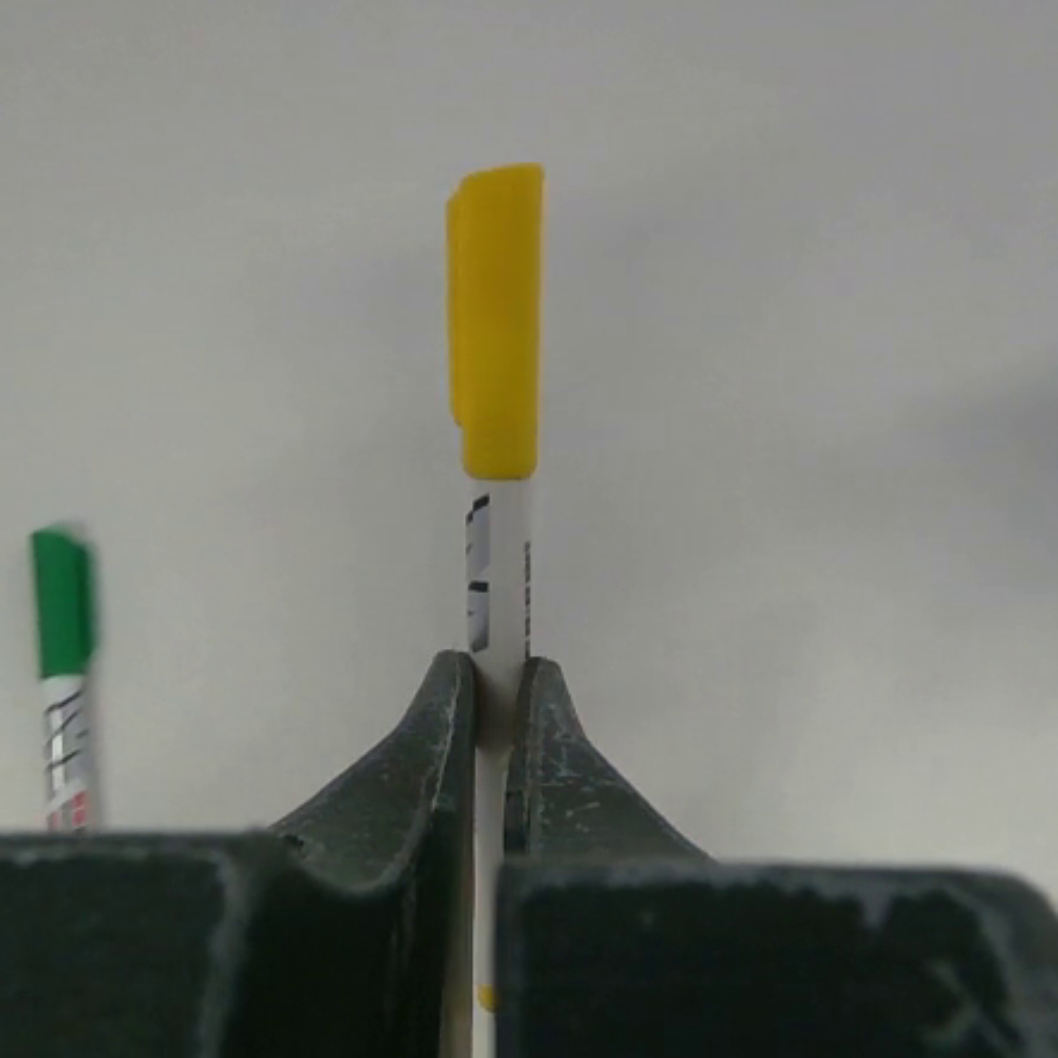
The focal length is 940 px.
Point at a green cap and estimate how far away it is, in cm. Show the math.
Position in the image: (63, 562)
Endpoints: (59, 526), (69, 673)
Size in the image = sqrt((69 - 59)^2 + (673 - 526)^2) = 147 px
True size ≈ 4.2 cm
Depth = focal length * true size / size in the image = 940 * 4.2 / 147 = 26.9 cm
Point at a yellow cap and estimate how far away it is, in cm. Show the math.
Position in the image: (497, 204)
Endpoints: (494, 170), (494, 478)
Size in the image = 478 - 170 = 308 px
True size ≈ 4.1 cm
Depth = focal length * true size / size in the image = 940 * 4.1 / 308 = 12.5 cm
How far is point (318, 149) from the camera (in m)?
0.322
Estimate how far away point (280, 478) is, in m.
0.283
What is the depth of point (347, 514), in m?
0.284
